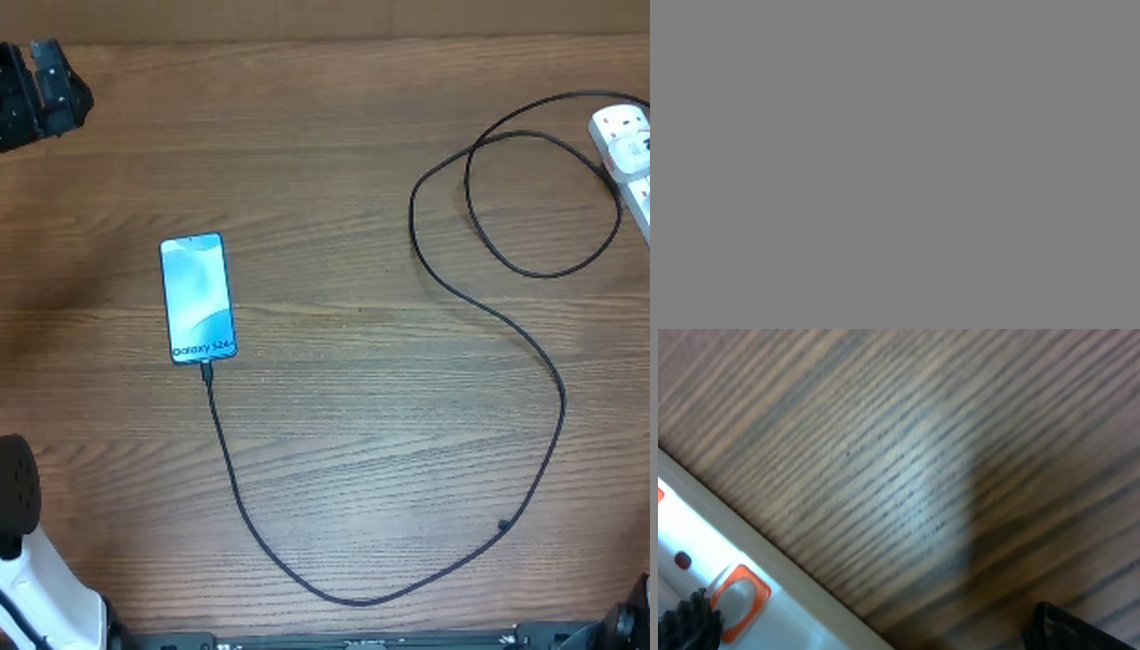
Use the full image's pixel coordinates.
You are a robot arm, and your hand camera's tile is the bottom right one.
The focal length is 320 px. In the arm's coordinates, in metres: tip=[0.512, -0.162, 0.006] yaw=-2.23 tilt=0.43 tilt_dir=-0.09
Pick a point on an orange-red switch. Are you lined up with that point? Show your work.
Orange-red switch: at (738, 600)
Spot straight below the gripper: (890, 596)
Offset right in the picture: about -0.045 m
Offset up in the picture: about 0.002 m
Picture right, in the arm's axes = (cos(yaw), sin(yaw)) = (cos(-2.23), sin(-2.23)) = (-0.612, -0.790)
Picture up, in the arm's axes = (-sin(yaw), cos(yaw)) = (0.790, -0.612)
Move = offset right * picture right + offset up * picture up = -0.045 * (-0.612, -0.790) + 0.002 * (0.790, -0.612) = (0.029, 0.034) m
Target = tip + move = (0.512, -0.162) + (0.029, 0.034) = (0.541, -0.128) m
Length of the move = sqrt(0.029^2 + 0.034^2) = 0.045 m
Lined up (within 0.02 m)? 0.045 >= 0.02, so no
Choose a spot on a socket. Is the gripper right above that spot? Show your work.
Socket: at (660, 572)
Spot straight below the gripper: (890, 596)
Offset right in the picture: about -0.075 m
Offset up in the picture: about 0.009 m
Picture right, in the arm's axes = (cos(yaw), sin(yaw)) = (cos(-2.23), sin(-2.23)) = (-0.612, -0.790)
Picture up, in the arm's axes = (-sin(yaw), cos(yaw)) = (0.790, -0.612)
Move = offset right * picture right + offset up * picture up = -0.075 * (-0.612, -0.790) + 0.009 * (0.790, -0.612) = (0.053, 0.054) m
Target = tip + move = (0.512, -0.162) + (0.053, 0.054) = (0.565, -0.108) m
Length of the move = sqrt(0.053^2 + 0.054^2) = 0.076 m
Lined up (within 0.02 m)? 0.076 >= 0.02, so no
